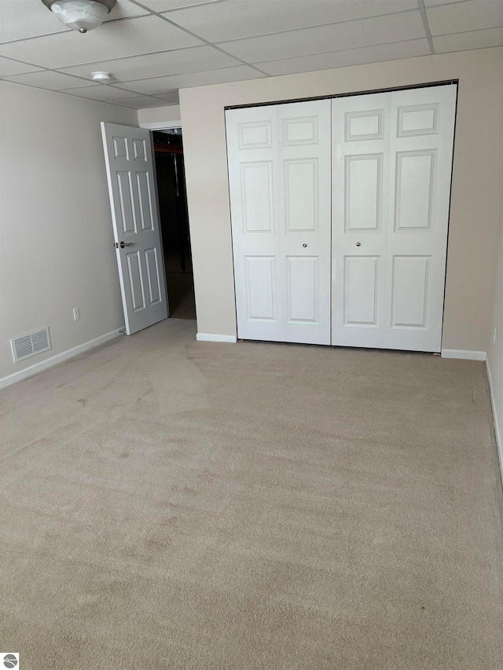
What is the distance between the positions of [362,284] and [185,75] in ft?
7.32

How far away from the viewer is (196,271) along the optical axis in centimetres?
489

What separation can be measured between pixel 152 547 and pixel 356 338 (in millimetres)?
2878

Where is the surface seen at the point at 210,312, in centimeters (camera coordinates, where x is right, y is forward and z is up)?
(-41, 496, 23)

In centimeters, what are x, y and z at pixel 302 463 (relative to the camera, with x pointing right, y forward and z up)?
(28, 273, -71)

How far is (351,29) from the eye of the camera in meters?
2.88

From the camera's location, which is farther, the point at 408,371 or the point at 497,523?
the point at 408,371

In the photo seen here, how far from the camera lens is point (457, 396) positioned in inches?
135

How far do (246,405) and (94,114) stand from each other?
10.8 feet

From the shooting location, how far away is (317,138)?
13.6 ft

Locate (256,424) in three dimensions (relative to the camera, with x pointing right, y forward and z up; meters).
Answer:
(0.03, 3.19, -0.58)

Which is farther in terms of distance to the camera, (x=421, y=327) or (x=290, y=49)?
(x=421, y=327)

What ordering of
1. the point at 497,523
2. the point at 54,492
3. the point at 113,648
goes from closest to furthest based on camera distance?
the point at 113,648, the point at 497,523, the point at 54,492

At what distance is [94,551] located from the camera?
2119 mm

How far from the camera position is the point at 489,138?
12.0 feet

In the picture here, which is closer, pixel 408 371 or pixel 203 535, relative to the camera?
pixel 203 535

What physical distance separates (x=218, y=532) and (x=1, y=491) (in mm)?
1217

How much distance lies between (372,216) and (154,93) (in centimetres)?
228

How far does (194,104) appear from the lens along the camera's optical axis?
14.5 ft

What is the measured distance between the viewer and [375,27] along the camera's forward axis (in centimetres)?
286

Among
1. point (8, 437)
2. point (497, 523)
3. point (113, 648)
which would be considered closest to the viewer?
point (113, 648)

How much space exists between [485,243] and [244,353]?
7.23 ft

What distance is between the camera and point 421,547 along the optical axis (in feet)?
6.73
